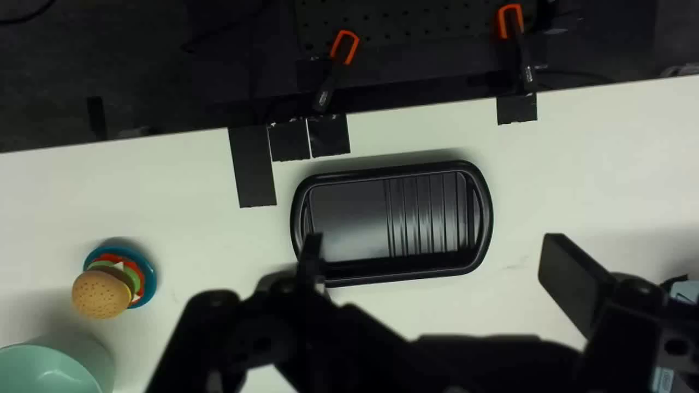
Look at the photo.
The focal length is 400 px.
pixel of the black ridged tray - (393, 275)
